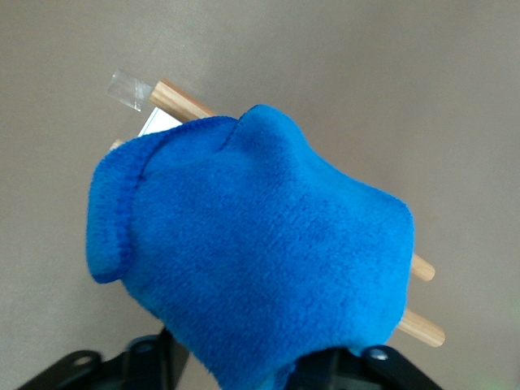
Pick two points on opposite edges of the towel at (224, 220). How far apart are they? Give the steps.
Physical span: about 12.0 cm
Edge pixels: (131, 140), (371, 346)
Span in pixels = sqrt((371 - 131)^2 + (346 - 140)^2) = 316 px
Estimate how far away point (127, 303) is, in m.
0.265
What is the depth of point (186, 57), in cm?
26.7
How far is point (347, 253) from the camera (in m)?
0.109
